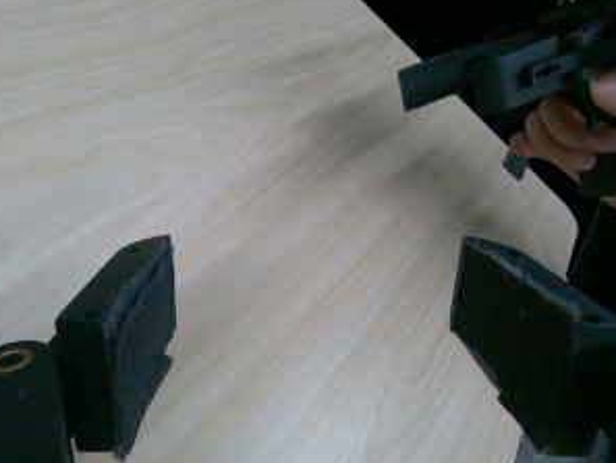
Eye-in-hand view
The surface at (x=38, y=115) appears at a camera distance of 19.9 cm.
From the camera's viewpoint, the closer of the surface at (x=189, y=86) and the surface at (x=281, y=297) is the surface at (x=281, y=297).
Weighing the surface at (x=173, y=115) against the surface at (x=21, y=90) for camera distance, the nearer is the surface at (x=21, y=90).
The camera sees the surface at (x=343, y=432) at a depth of 19.7 cm.
